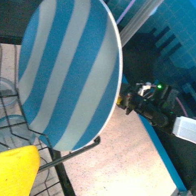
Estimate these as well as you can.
Input: Could you tell me how far to the left or right the blue-and-white striped plate at pixel <71, 71> is from the fingers? [cm] Format: JSON Count left as positive.
Output: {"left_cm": 5.9}
Input: how far forward along the gripper's axis is the blue-and-white striped plate at pixel <71, 71> relative to the finger tips
[cm] Format: JSON
Output: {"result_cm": 11.9}
